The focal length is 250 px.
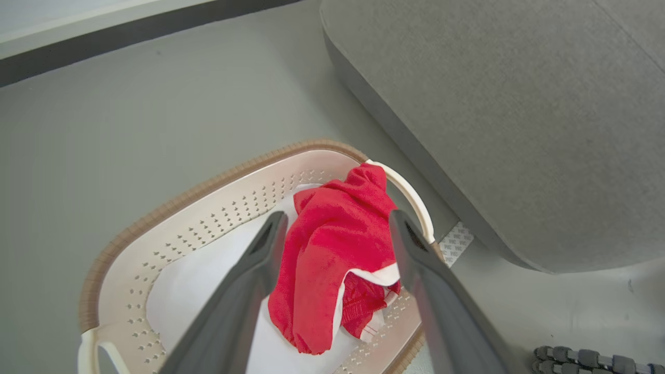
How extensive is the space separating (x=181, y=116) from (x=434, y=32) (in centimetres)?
40.2

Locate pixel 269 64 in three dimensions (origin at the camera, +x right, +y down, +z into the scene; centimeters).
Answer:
(-13.1, -27.4, 51.5)

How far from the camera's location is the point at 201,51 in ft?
1.592

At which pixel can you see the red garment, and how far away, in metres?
[333, 254], 0.227 metres

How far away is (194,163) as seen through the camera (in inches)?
15.68

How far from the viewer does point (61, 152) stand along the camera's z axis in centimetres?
35.3

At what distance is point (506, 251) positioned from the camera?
36.1cm

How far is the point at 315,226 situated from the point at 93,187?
1.126 feet

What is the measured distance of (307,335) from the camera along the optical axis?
22.9cm

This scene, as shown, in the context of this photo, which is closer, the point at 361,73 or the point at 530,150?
the point at 530,150

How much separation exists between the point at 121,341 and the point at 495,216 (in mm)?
427

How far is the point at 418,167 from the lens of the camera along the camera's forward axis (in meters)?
0.414

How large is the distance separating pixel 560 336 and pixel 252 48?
0.796 meters

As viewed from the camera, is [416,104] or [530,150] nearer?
[530,150]

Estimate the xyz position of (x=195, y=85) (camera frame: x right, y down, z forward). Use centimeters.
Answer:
(-25.2, -20.5, 45.3)

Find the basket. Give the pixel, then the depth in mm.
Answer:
(234, 200), 287 mm

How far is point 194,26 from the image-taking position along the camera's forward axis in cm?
49.0

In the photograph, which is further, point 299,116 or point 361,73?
point 299,116

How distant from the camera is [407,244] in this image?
3.43 inches
